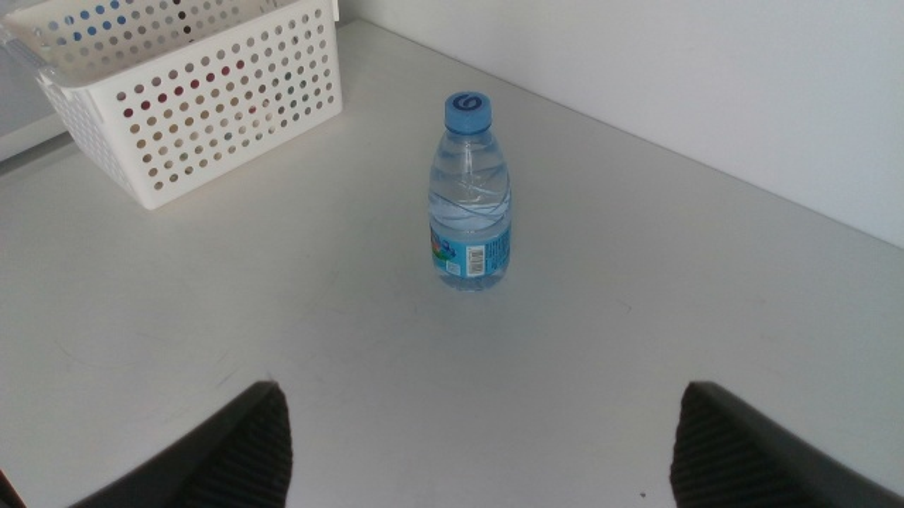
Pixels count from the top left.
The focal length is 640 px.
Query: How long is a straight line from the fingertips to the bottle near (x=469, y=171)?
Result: I'd put it at 0.33 meters.
